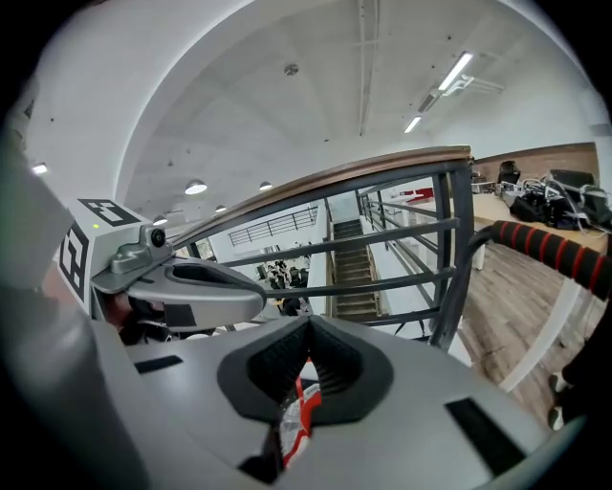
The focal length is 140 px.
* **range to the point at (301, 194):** 0.450 m
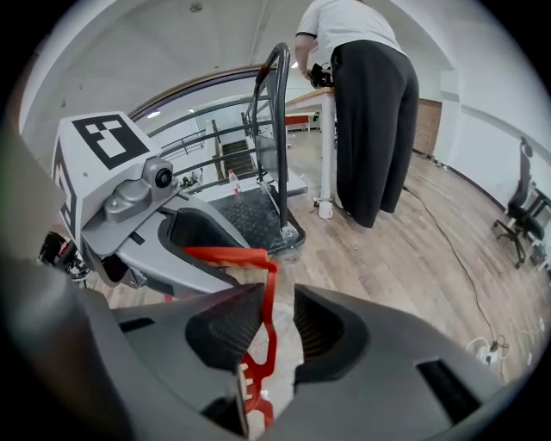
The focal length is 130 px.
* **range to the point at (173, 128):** 4.492 m
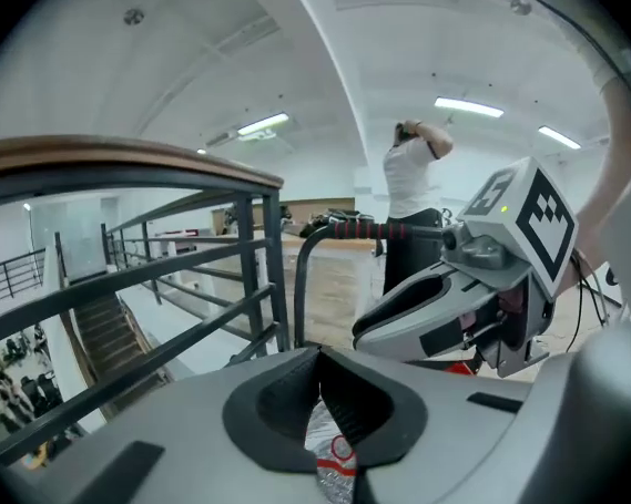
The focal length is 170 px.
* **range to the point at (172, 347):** 0.265 m
